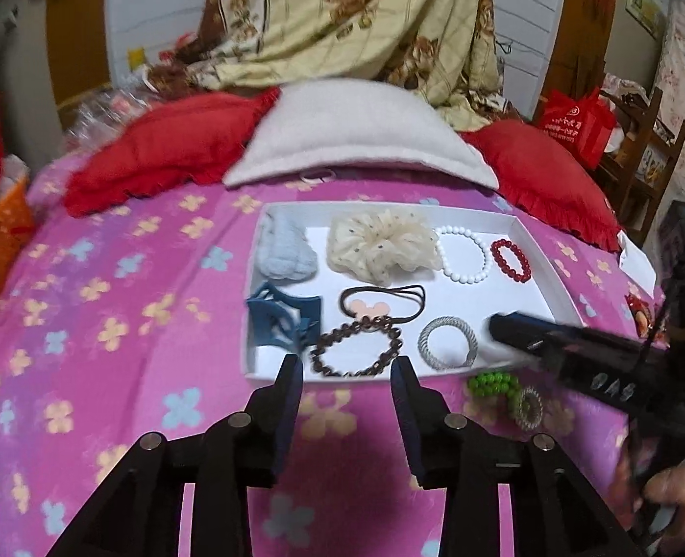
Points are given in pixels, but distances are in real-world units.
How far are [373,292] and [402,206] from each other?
0.122 metres

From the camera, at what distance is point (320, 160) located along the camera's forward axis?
39.9 cm

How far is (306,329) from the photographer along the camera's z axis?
0.712ft

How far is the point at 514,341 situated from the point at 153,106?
35.92 inches

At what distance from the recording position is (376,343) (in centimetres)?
25.4

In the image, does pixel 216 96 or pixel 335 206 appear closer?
pixel 335 206

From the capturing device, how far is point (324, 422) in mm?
207

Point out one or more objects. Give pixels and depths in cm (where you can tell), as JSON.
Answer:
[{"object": "white shallow tray", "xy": [545, 277], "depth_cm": 31.1}, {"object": "brown beaded bracelet", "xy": [356, 348]}]

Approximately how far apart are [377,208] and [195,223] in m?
0.227

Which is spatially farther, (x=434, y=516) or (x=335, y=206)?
(x=335, y=206)

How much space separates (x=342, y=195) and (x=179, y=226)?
0.735 feet

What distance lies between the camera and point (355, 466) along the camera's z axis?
185mm

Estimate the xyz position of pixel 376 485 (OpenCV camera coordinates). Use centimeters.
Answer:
(2.4, 14.5, 17.6)

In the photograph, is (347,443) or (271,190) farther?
(271,190)

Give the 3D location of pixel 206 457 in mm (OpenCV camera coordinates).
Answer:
(-34, 45, 61)

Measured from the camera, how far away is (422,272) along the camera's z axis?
0.313 m

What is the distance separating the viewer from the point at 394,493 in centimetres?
17.2

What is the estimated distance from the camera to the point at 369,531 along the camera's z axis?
15.2 centimetres
